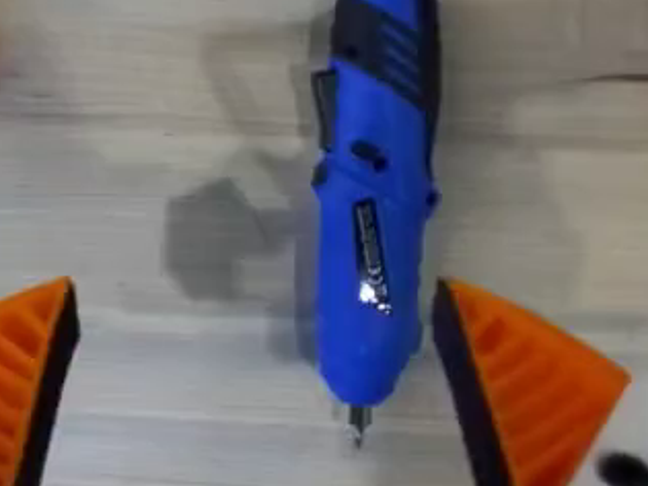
Is the blue screwdriver @ 375,182 in excess of 6.4in from the lens?
Yes.

Find the distance between pixel 9,36 and the camera. Report lengths in inches. Answer in a sentence.
It's roughly 13.3in from the lens.

How far does pixel 282,379 lie from the point of view of this shot? Report lengths in inches. Answer in a sentence.
It's 14.9in away.

the depth at pixel 393,11? Report lengths in inches. Answer in a sentence.
Its depth is about 12.2in.

how about pixel 247,21, is it farther than 24in from the camera
No.

For this image, determine the depth of pixel 87,394. Report lengths in inches. Tell me briefly.
Around 14.7in.

Estimate the true distance between pixel 548,91 and the blue screwdriver @ 375,182. Report lengths in inches. Answer in a sentence.
My estimate is 3.9in.

